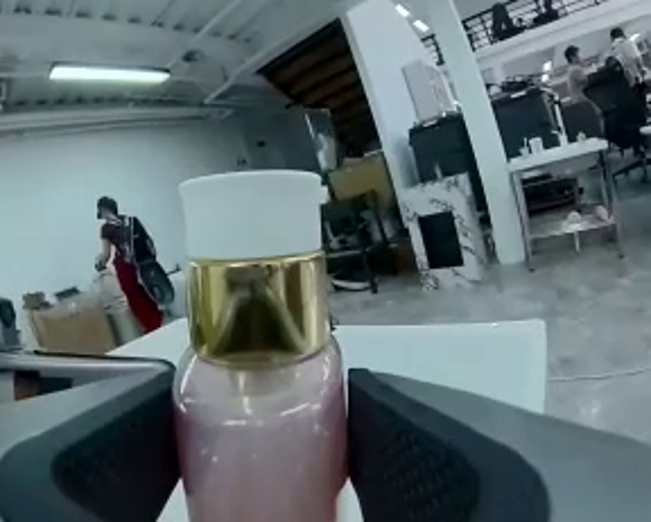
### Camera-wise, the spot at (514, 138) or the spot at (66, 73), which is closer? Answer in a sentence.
Of the spot at (514, 138) and the spot at (66, 73), the camera is closer to the spot at (66, 73).

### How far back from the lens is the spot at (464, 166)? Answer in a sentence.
The range from the camera to the spot at (464, 166) is 3.0 m.

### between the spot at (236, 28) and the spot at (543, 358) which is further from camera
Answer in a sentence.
In terms of distance to the camera, between the spot at (236, 28) and the spot at (543, 358) the larger belongs to the spot at (236, 28).

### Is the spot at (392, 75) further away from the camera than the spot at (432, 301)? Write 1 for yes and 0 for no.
1

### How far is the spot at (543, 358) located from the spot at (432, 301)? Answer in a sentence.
Going straight from the spot at (543, 358) to the spot at (432, 301) covers 1.9 m.

